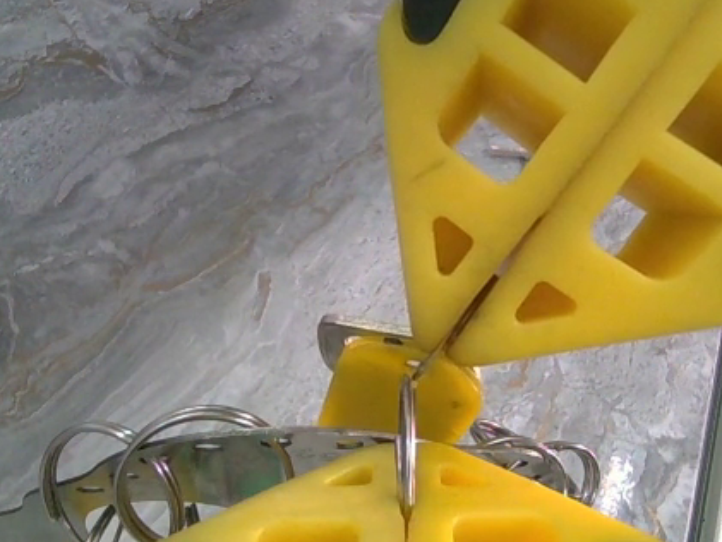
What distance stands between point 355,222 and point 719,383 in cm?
18.2

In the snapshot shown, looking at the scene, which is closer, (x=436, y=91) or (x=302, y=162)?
(x=436, y=91)

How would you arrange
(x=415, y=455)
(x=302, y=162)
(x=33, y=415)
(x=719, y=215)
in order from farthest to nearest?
(x=302, y=162)
(x=33, y=415)
(x=415, y=455)
(x=719, y=215)

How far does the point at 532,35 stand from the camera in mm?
74

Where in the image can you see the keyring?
[405,426]

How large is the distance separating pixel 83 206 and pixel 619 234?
0.259 m

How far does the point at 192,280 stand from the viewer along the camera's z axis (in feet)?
0.965

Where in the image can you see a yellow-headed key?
(381, 381)

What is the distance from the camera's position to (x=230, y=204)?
316 millimetres

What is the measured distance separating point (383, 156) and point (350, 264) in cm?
6.8

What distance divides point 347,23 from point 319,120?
83 millimetres

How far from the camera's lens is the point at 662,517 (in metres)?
0.264

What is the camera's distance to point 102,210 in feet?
1.008

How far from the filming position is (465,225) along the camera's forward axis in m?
0.073

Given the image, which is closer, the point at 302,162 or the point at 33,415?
the point at 33,415

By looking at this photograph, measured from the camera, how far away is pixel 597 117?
64mm

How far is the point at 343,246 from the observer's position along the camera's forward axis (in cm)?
31.2

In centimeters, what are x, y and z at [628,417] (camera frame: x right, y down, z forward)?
(11.4, 6.2, 28.4)

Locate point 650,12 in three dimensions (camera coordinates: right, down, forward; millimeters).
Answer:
(27, -24, 59)
